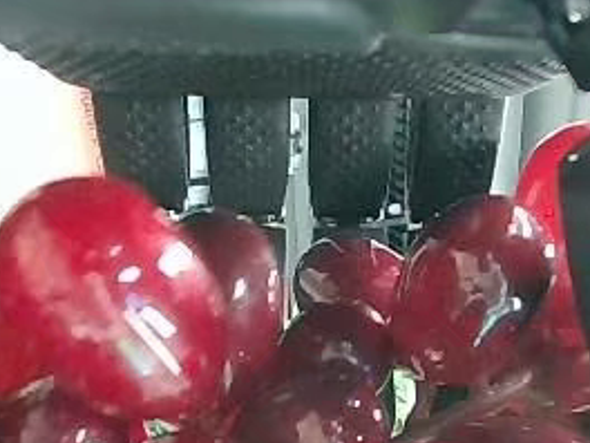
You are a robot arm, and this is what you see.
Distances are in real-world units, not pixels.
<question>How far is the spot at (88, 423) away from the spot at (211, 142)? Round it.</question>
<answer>5 cm</answer>
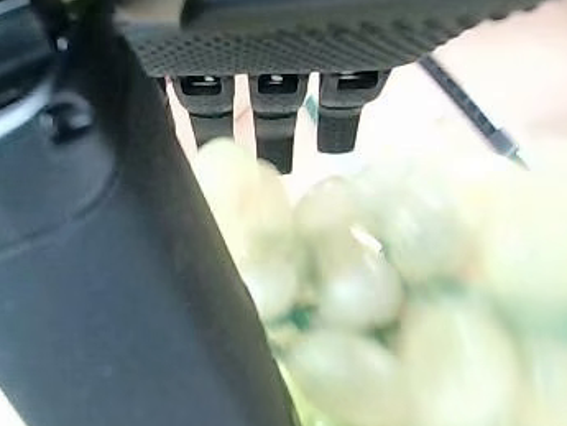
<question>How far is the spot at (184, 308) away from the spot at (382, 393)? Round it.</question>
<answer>6 cm</answer>
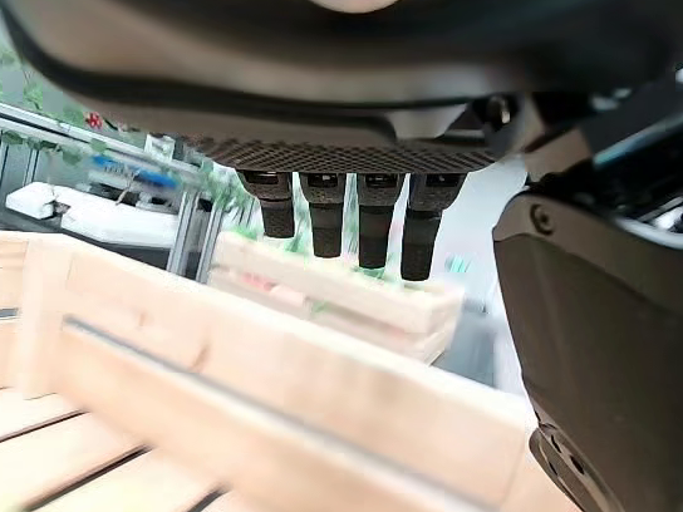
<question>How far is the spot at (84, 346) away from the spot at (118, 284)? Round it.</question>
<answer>6 cm</answer>
